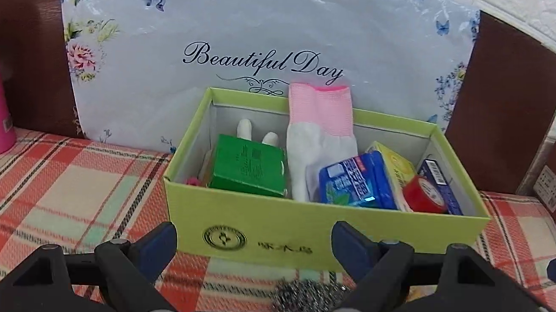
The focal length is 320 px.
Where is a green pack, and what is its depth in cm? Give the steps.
Location: (250, 166)
Opposite edges: (213, 160), (283, 175)
Size in pixels = √((283 − 213)² + (175 − 160)²) = 72 px
Actual size ≈ 6.2 cm
Depth = focal length × actual size / size in pixels = 320 × 6.2 / 72 = 27.6 cm
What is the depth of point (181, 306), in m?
0.228
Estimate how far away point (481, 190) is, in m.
0.396
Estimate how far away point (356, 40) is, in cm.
30.4
